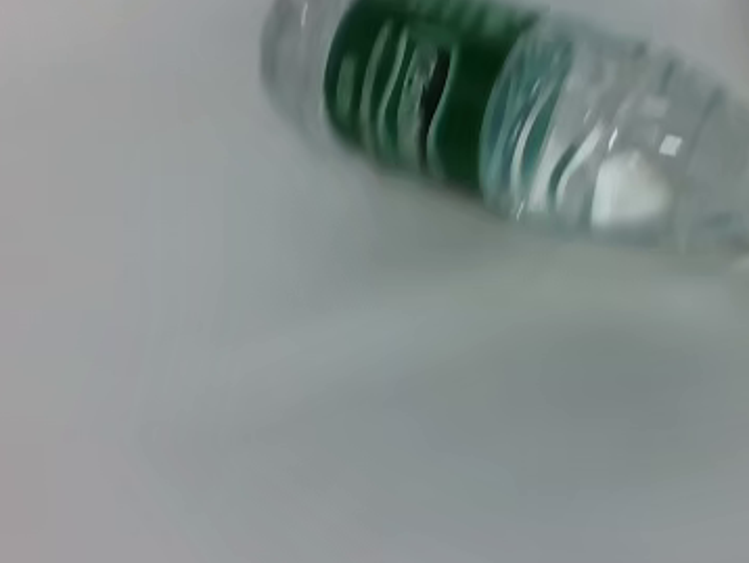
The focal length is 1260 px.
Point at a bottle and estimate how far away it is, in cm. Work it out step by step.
Location: (584, 130)
Endpoints: (527, 223), (590, 25)
Span in pixels = √((590 − 527)² + (223 − 25)²) = 208 px
Physical span ≈ 5.8 cm
Distance from the camera = focal length × physical span ÷ span in pixels = 1260 × 5.8 ÷ 208 = 35.1 cm
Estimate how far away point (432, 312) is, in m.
0.359
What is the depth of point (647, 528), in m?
0.309
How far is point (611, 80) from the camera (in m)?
0.342
